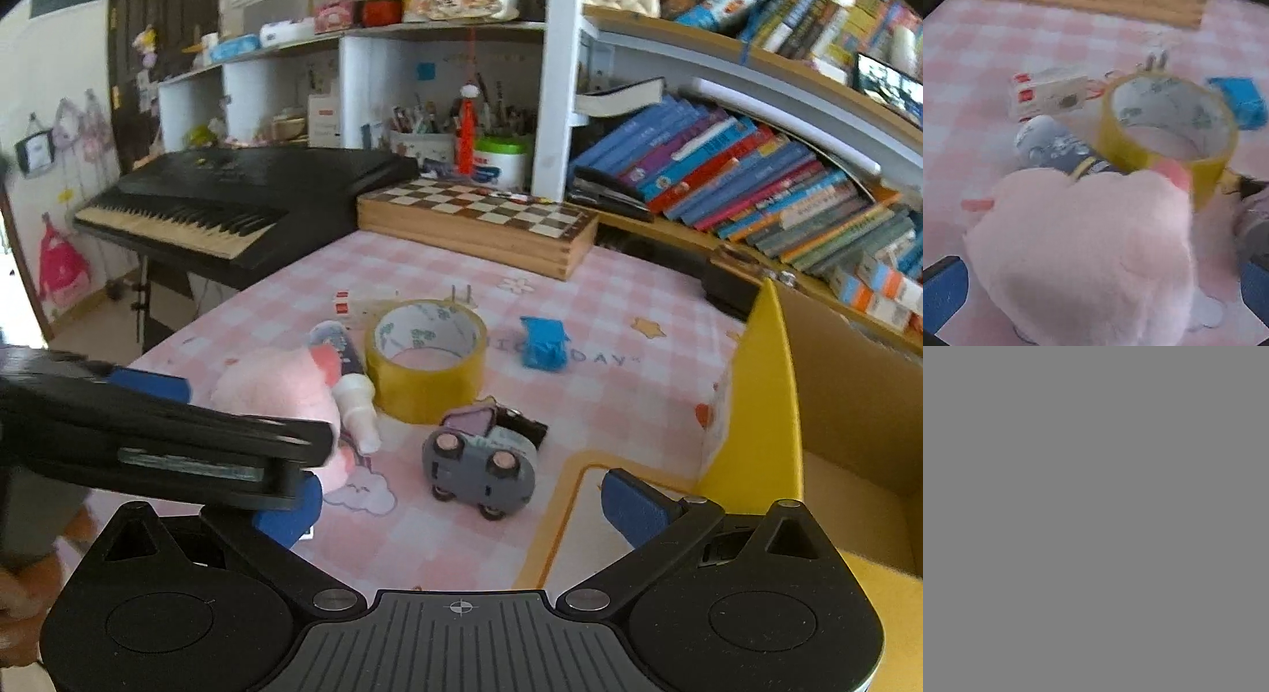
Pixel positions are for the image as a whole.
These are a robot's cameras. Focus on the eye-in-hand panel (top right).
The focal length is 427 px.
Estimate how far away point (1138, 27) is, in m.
0.426
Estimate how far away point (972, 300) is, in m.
0.195
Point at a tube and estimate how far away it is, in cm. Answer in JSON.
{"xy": [1056, 147], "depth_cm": 23.7}
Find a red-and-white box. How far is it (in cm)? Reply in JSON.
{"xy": [1047, 93], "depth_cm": 29.1}
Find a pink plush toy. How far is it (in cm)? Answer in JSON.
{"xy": [1084, 265], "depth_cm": 13.9}
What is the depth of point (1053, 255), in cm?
14.4
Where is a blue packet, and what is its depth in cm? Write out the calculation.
Pixel: (1241, 101)
Opposite edges: (1227, 77), (1262, 126)
Span in the image = √((1262 − 1227)² + (126 − 77)²) = 60 px
True span ≈ 4.8 cm
Distance = focal length × true span / span in the image = 427 × 4.8 / 60 = 34.2 cm
